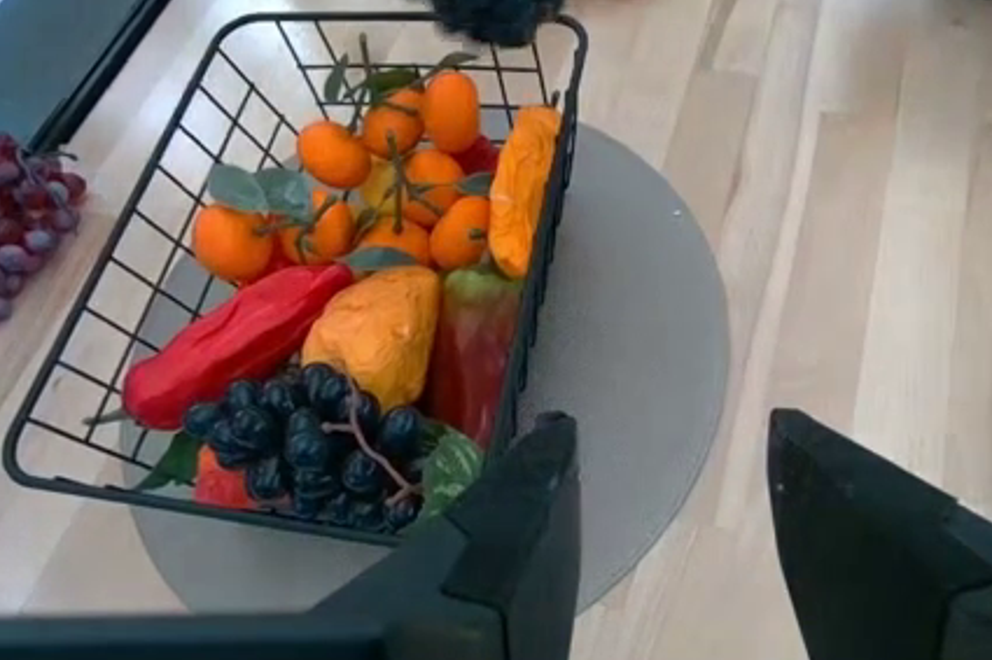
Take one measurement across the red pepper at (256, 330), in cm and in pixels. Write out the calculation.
True span: about 12.7 cm
Edge pixels: (131, 418), (347, 267)
Apparent span = sqrt((347 - 131)^2 + (418 - 267)^2) = 264 px
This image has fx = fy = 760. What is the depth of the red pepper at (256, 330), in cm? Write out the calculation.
Distance = focal length * true span / apparent span = 760 * 12.7 / 264 = 36.6 cm
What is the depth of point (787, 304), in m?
0.447
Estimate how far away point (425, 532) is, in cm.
6.9
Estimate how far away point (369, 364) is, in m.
0.349
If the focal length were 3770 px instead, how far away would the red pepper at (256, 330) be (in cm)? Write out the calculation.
Distance = focal length * true span / apparent span = 3770 * 12.7 / 264 = 181.4 cm
